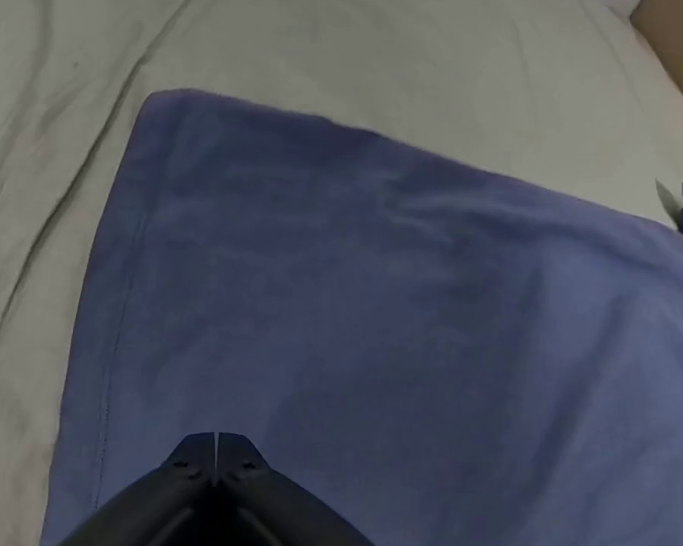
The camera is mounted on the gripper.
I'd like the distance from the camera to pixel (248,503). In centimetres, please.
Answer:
7.4 cm.
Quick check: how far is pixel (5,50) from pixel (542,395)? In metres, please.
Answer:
0.352 m.
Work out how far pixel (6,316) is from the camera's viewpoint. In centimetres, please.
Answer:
12.7 cm.
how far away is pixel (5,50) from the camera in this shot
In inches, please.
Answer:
7.0 in.
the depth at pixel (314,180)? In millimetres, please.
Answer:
199 mm.
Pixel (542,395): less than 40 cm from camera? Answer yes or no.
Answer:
Yes.
